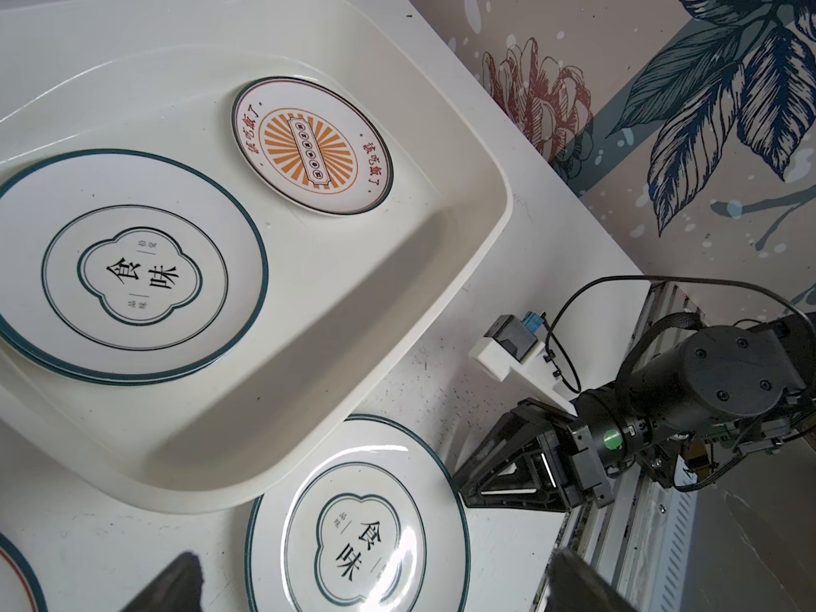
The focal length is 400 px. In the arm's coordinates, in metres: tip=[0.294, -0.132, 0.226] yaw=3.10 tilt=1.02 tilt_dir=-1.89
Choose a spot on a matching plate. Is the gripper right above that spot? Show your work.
Matching plate: at (356, 539)
Where the gripper would land: (244, 573)
Error right in the image ≈ 0.083 m
Error up in the image ≈ 0.021 m
Image right, in the arm's axes = (cos(yaw), sin(yaw)) = (cos(3.10), sin(3.10)) = (-0.999, 0.042)
Image up, in the arm's axes = (-sin(yaw), cos(yaw)) = (-0.042, -0.999)
Move = error right × image right + error up × image up = 0.083 × (-0.999, 0.042) + 0.021 × (-0.042, -0.999) = (-0.084, -0.017) m
Target = tip + move = (0.294, -0.132) + (-0.084, -0.017) = (0.210, -0.149) m
Distance to move = √((-0.084)² + (-0.017)²) = 0.086 m
Lined up (within 0.02 m)? 0.086 ≥ 0.02, so no
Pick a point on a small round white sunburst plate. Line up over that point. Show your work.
Small round white sunburst plate: at (309, 142)
Where the gripper would land: (244, 573)
Error right in the image ≈ 0.014 m
Error up in the image ≈ 0.397 m
Image right, in the arm's axes = (cos(yaw), sin(yaw)) = (cos(3.10), sin(3.10)) = (-0.999, 0.042)
Image up, in the arm's axes = (-sin(yaw), cos(yaw)) = (-0.042, -0.999)
Move = error right × image right + error up × image up = 0.014 × (-0.999, 0.042) + 0.397 × (-0.042, -0.999) = (-0.031, -0.396) m
Target = tip + move = (0.294, -0.132) + (-0.031, -0.396) = (0.263, -0.528) m
Distance to move = √((-0.031)² + (-0.396)²) = 0.397 m
Already lined up (within 0.02 m)? 0.397 ≥ 0.02, so no
